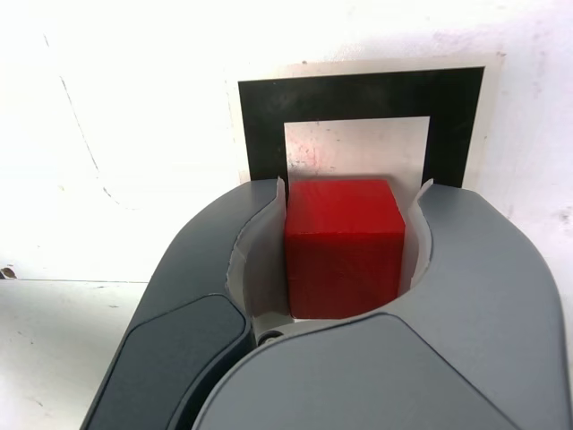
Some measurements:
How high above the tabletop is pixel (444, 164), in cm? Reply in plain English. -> It's 0.0 centimeters up.
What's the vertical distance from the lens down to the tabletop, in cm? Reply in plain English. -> It's 15.1 centimeters up.
